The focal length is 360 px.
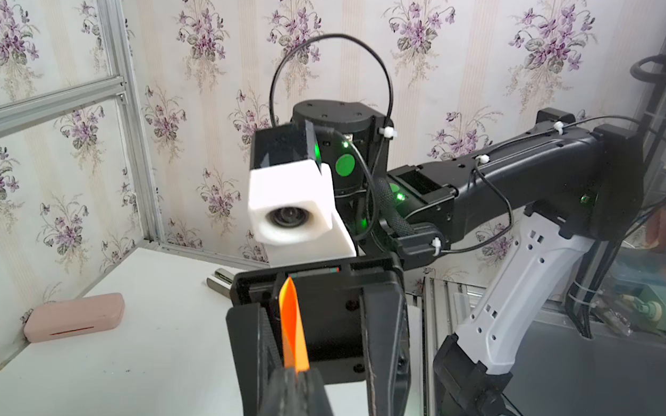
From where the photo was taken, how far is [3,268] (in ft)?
1.981

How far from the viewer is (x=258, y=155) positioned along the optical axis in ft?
0.576

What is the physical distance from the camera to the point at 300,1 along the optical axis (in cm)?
67.2

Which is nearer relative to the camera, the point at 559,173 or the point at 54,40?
the point at 559,173

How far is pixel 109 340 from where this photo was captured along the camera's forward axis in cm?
65.4

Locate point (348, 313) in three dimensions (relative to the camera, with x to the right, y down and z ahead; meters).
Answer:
(0.007, 0.053, 0.199)

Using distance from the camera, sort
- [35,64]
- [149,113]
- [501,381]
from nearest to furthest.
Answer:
[501,381] < [35,64] < [149,113]

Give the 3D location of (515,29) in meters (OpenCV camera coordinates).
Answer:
(0.310, -0.289, 0.627)

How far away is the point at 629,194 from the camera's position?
0.379 metres

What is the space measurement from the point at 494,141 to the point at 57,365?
0.888m

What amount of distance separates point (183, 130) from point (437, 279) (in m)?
0.689

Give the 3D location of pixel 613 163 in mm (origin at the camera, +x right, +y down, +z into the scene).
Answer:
(267, -41, 369)

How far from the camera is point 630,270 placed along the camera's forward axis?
798 mm

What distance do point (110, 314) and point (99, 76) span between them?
1.581 ft

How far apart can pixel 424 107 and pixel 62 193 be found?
763mm

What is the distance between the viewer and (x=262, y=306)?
0.188 m

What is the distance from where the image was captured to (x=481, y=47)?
649mm

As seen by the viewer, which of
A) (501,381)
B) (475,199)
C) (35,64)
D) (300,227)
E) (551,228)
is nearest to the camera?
(300,227)

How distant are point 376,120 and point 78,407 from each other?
2.065ft

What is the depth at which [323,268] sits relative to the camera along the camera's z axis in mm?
208

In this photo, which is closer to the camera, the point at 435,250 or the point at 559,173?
the point at 435,250

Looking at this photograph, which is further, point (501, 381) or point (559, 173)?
point (501, 381)

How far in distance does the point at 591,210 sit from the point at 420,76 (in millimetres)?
393
